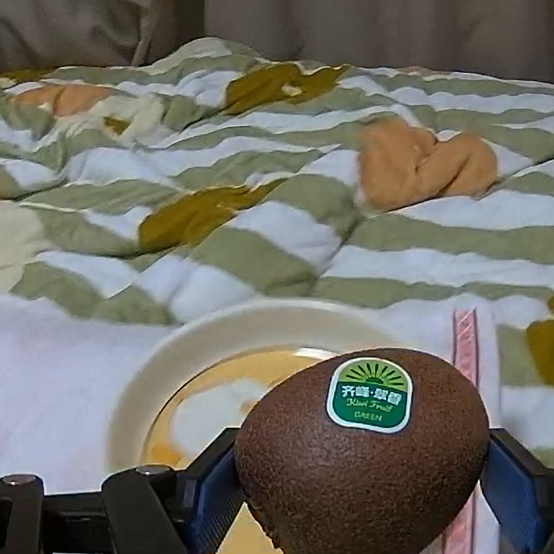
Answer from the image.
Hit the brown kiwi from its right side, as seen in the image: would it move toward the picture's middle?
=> yes
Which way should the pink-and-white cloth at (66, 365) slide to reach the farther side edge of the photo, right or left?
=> right
